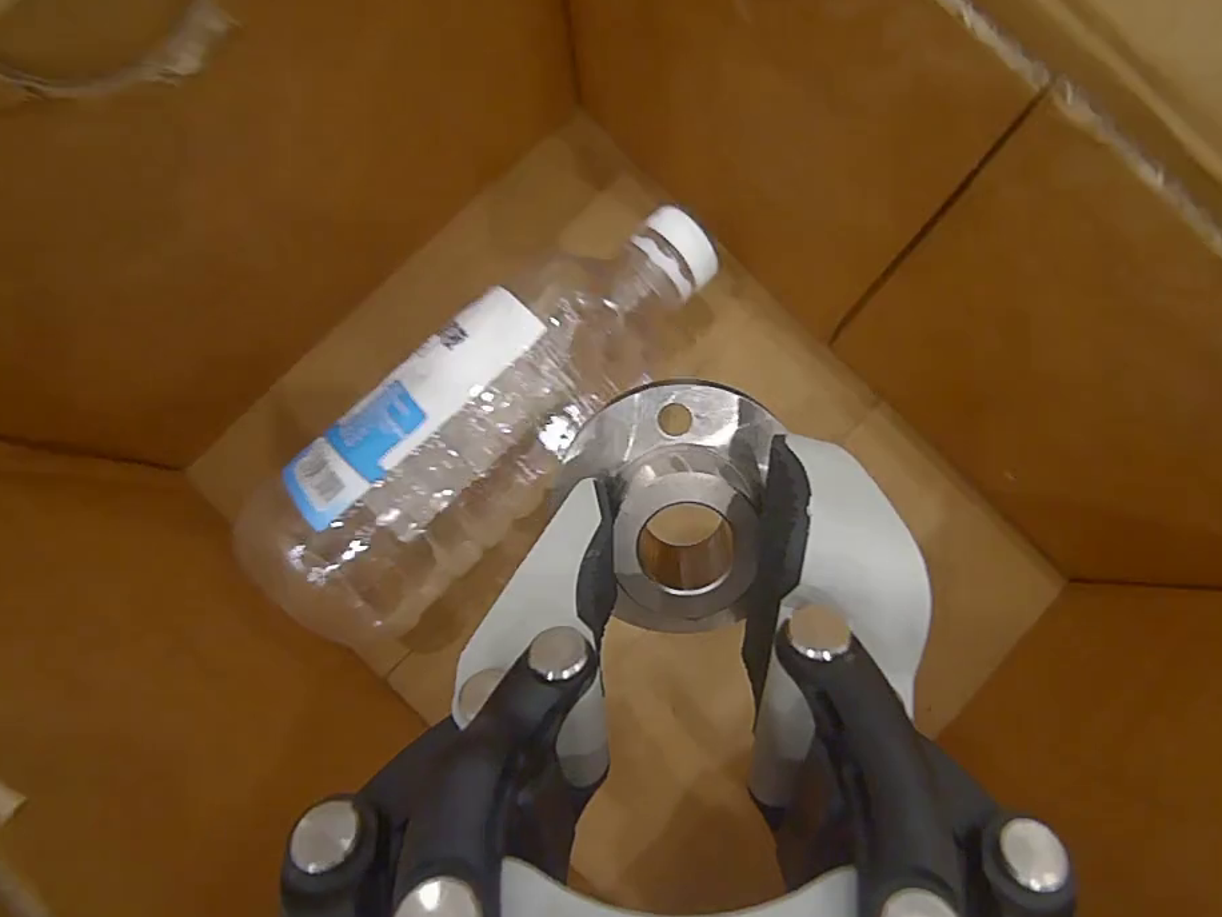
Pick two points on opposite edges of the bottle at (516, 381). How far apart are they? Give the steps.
True size ≈ 18.8 cm
Endpoints: (284, 607), (687, 216)
Size in the image = sqrt((687 - 284)^2 + (607 - 216)^2) = 562 px
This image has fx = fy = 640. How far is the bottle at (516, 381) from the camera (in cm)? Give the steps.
Distance from the camera = focal length * true size / size in the image = 640 * 18.8 / 562 = 21.4 cm
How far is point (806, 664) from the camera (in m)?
0.081
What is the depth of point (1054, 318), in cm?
15.8
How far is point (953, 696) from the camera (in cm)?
25.3
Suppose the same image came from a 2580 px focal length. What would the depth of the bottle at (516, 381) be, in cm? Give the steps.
Distance from the camera = focal length * true size / size in the image = 2580 * 18.8 / 562 = 86.3 cm
